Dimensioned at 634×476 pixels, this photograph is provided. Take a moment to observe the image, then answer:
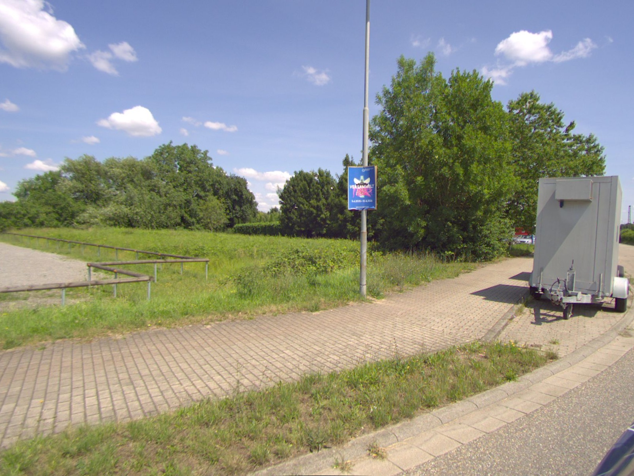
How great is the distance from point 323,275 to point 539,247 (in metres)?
5.24

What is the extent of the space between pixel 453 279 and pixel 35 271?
19.4m

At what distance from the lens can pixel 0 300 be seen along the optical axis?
434 inches

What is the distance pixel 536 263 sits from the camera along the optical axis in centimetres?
812

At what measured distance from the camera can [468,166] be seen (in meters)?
16.3

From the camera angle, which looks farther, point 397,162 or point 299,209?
point 299,209

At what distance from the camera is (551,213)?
26.4 feet

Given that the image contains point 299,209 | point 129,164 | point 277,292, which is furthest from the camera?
point 129,164

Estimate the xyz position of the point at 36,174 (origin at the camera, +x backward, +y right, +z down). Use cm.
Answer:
(-6375, -4489, -972)

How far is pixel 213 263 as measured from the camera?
2422 cm

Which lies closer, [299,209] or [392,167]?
[392,167]

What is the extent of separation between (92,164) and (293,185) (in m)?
35.8

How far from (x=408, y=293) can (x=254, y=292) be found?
3.52 meters

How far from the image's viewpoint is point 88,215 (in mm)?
61606

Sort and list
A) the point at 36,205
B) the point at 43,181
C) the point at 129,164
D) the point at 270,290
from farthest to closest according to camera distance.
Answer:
the point at 129,164
the point at 43,181
the point at 36,205
the point at 270,290

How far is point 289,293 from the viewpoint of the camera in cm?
782

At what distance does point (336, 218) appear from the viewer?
45.0m

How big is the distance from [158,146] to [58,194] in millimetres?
22539

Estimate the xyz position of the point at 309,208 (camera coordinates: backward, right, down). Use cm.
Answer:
(-5063, -93, -364)

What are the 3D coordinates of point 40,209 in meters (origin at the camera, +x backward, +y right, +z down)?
(-59.92, -41.53, -4.18)

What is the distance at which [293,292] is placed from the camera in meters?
7.98

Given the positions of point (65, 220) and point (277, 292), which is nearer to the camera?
point (277, 292)

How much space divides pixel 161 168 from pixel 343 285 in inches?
3021
